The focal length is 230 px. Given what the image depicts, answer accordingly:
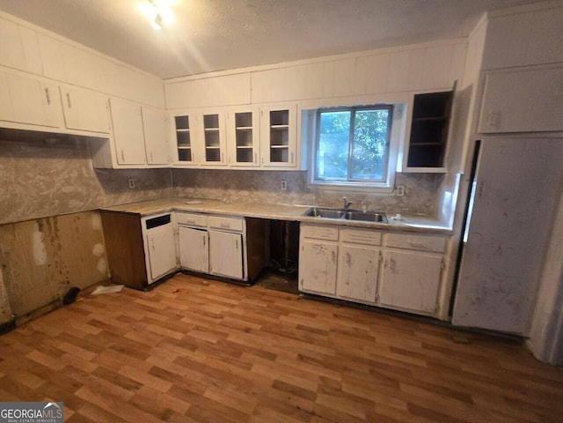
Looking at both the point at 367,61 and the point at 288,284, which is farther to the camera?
the point at 288,284

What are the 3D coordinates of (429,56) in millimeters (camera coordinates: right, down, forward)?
(1335, -1390, 2062)

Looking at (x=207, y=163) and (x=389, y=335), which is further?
(x=207, y=163)

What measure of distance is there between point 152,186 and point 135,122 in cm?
93

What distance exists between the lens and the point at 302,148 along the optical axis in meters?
2.61

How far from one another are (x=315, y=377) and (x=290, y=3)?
260 cm

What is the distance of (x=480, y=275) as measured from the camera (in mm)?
1908

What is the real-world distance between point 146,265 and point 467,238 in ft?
10.4

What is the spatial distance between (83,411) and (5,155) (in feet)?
6.99

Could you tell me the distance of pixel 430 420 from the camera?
132 centimetres

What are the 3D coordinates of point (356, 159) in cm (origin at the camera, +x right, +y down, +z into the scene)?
(91, -62, 277)

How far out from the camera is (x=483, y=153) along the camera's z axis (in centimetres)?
177

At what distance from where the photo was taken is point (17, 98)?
1803 millimetres

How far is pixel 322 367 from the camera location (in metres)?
1.67

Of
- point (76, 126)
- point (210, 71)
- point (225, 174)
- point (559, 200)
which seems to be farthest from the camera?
point (225, 174)

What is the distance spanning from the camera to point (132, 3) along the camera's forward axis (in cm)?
158

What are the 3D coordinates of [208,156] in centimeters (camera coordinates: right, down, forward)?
(-96, -73, 304)

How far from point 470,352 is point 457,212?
111 cm

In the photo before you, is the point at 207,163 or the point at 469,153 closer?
the point at 469,153

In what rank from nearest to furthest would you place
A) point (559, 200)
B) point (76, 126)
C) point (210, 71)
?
point (559, 200) < point (76, 126) < point (210, 71)

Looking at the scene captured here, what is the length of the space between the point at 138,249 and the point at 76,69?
1.85 metres

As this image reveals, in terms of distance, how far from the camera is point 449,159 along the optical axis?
2.09 metres

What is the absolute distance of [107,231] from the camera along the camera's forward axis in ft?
8.77
